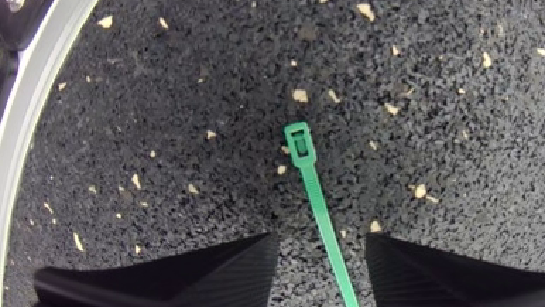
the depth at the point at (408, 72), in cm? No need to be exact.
Looks like 10 cm.
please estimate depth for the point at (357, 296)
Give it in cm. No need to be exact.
Approximately 12 cm.
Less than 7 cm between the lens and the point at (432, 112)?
Nope
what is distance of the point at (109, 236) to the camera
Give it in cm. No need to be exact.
14 cm, roughly.
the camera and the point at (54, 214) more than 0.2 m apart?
Nope
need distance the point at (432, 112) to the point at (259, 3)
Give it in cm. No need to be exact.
It comes to 8 cm.
